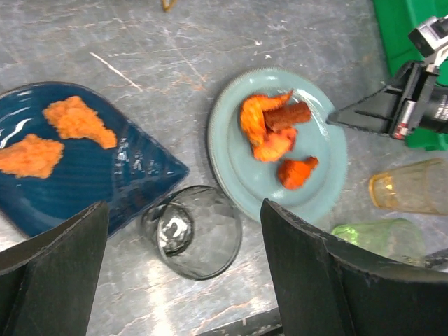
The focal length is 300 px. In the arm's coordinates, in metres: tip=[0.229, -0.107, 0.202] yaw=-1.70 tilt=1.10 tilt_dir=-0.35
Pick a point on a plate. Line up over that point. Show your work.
Plate: at (246, 176)
Where the gripper would land: (120, 215)
Gap right in the image: about 0.172 m
Gap up in the image: about 0.053 m
Image right, in the arm's axes = (cos(yaw), sin(yaw)) = (cos(-1.70), sin(-1.70)) = (-0.129, -0.992)
Image up, in the arm's axes = (-sin(yaw), cos(yaw)) = (0.992, -0.129)
Move = gap right * image right + gap up * image up = 0.172 * (-0.129, -0.992) + 0.053 * (0.992, -0.129) = (0.030, -0.177) m
Goal = tip + move = (0.229, -0.107) + (0.030, -0.177) = (0.259, -0.284) m
Distance to move = sqrt(0.030^2 + (-0.177)^2) = 0.180 m
Lined up to begin with (within 0.02 m)? 0.180 >= 0.02, so no
